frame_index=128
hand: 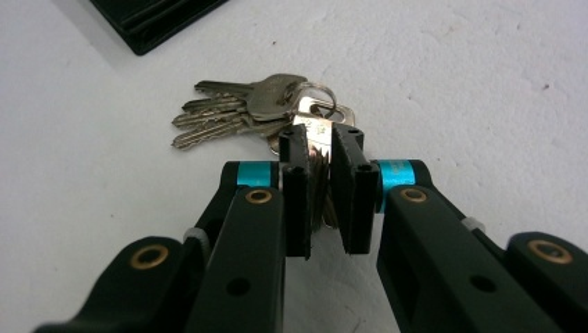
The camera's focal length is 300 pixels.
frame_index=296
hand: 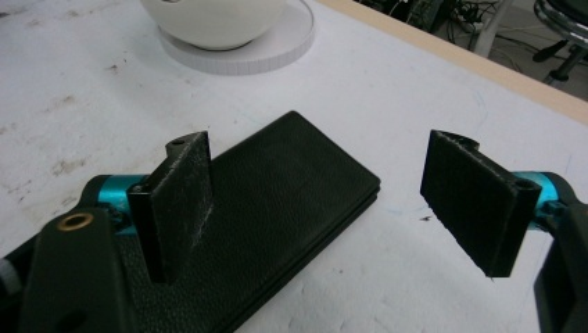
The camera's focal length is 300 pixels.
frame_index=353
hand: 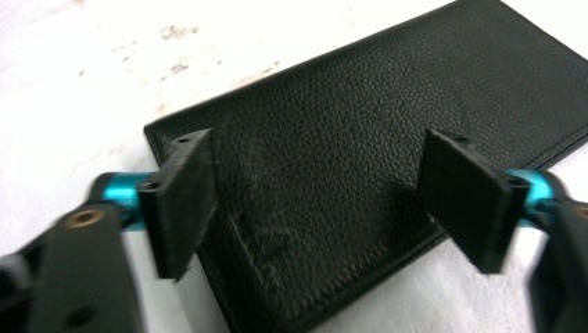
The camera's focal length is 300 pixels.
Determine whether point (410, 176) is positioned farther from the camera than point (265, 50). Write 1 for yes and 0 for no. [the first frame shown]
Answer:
0
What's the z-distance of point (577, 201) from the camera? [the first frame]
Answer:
0.102 meters.
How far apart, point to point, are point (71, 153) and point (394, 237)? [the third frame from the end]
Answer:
0.131 meters.
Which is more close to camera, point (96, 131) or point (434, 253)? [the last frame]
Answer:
Point (434, 253).
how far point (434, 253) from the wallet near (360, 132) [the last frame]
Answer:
0.052 meters.
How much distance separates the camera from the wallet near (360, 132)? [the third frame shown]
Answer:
0.116 meters.
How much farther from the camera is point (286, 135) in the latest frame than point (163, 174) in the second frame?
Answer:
0.035 meters.
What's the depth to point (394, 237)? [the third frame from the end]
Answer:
0.070 meters.
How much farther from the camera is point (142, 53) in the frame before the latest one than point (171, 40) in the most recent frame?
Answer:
0.131 meters.
